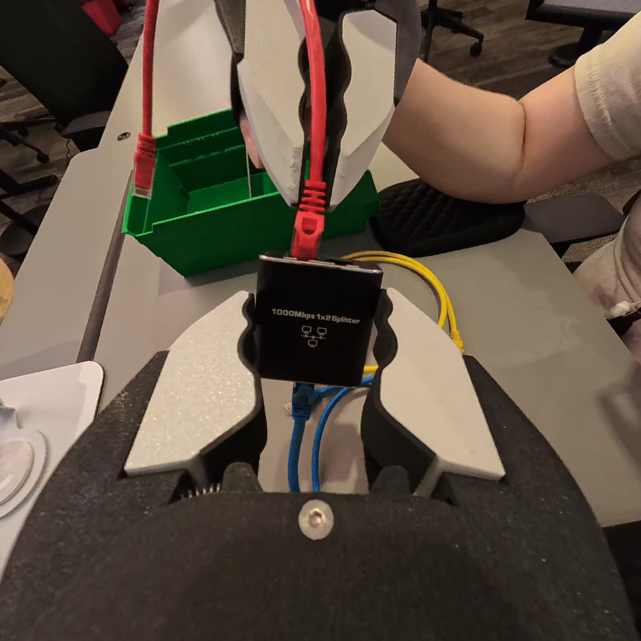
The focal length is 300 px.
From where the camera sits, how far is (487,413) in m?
0.073

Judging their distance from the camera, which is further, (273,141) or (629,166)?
(629,166)

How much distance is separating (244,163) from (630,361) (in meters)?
0.549

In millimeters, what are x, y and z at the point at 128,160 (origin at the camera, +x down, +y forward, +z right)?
(-325, 591, -391)

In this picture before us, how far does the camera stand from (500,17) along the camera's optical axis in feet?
6.580

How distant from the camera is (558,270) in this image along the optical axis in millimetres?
335

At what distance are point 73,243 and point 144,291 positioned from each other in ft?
0.667

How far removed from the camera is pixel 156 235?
0.336m

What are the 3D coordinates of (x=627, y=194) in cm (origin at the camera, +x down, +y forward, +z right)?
(-52.5, 121.8, 127.2)

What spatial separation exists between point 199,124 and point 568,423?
57.1 centimetres

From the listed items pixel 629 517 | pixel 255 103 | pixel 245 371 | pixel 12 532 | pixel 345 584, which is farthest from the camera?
pixel 12 532

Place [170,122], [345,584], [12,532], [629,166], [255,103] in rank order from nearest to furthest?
[345,584], [255,103], [12,532], [170,122], [629,166]

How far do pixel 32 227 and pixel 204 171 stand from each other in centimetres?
176.8

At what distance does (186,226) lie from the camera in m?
0.332

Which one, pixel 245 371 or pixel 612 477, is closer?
pixel 245 371

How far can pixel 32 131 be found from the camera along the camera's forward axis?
233.0 centimetres

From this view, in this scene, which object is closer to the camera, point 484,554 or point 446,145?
point 484,554

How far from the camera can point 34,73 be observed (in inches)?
35.84

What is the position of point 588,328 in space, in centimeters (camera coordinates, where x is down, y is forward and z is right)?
(0.7, 30.1, 27.0)

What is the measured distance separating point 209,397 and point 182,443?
0.042 ft

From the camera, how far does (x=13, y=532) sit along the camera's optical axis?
290 mm

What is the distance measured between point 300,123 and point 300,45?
3.4cm

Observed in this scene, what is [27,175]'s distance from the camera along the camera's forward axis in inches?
80.21
